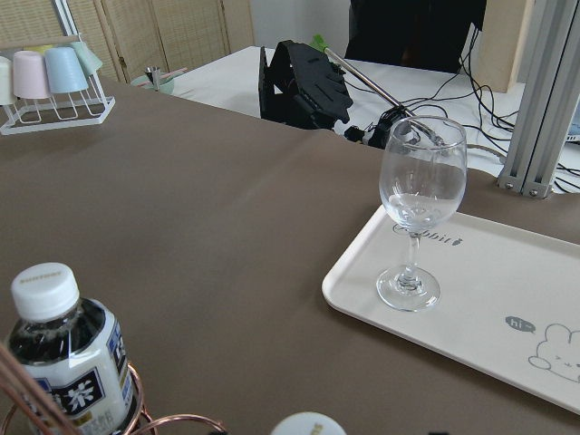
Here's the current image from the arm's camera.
From the surface at (235,191), how far is the surface at (139,220)?
A. 8.0 cm B. 15.2 cm
Answer: B. 15.2 cm
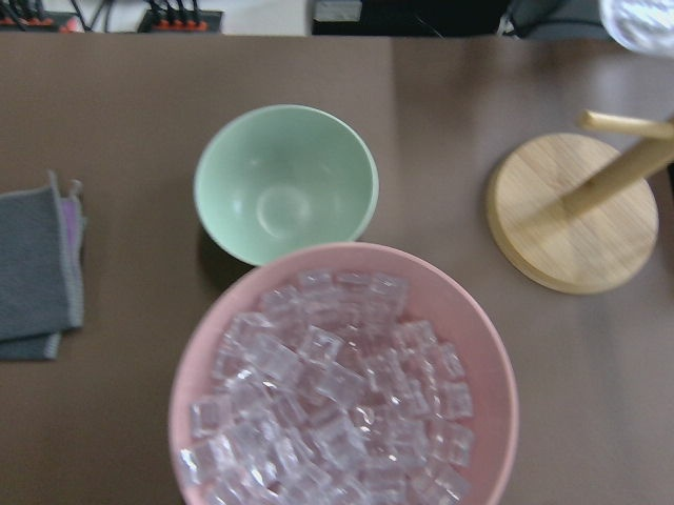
From the surface at (116,326), how far is the surface at (585,253)?
A. 23.8 cm B. 40.5 cm
Answer: B. 40.5 cm
